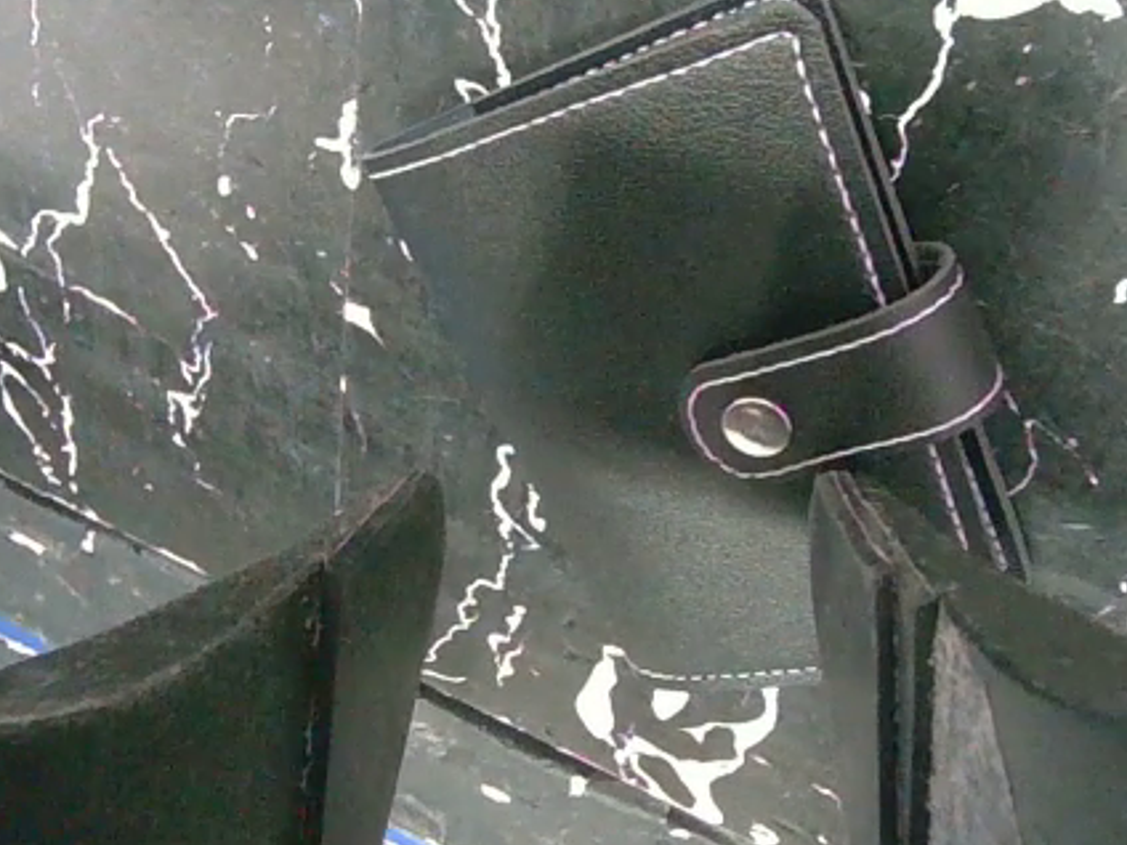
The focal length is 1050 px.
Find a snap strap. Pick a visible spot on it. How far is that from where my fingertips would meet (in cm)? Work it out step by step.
Where the fingertips would meet: pixel (625, 489), depth ≈ 14.9 cm
Snap strap: pixel (902, 375), depth ≈ 13.6 cm
Ahead = object depth − fingertip depth = 13.6 − 14.9 = -1.3 cm
Right of the fingertips ≈ 3.7 cm
Down from the fingertips ≈ -1.6 cm
Distance = √(ahead² + right² + down²) = √((-1.3)² + 3.7² + (-1.6)²) = 4.2 cm
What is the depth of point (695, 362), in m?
0.15
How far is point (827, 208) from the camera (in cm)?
13.3
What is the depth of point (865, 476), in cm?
13.7
